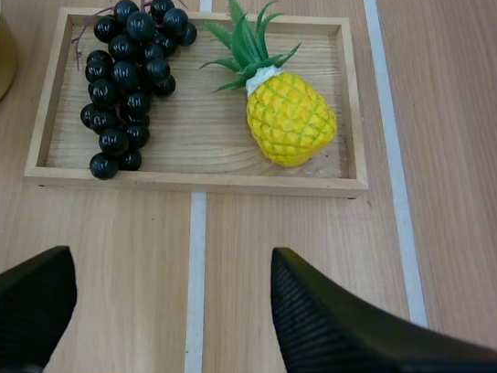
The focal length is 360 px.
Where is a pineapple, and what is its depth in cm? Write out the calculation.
Location: (290, 119)
Endpoints: (234, 27), (312, 155)
Size in pixels = √((312 - 234)² + (155 - 27)²) = 150 px
Real size ≈ 10.9 cm
Depth = focal length · real size / size in pixels = 360 · 10.9 / 150 = 26.2 cm
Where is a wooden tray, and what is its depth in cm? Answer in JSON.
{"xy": [201, 148], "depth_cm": 29.4}
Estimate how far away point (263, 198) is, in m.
0.29
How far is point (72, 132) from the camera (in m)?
0.30
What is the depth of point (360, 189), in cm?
27.0
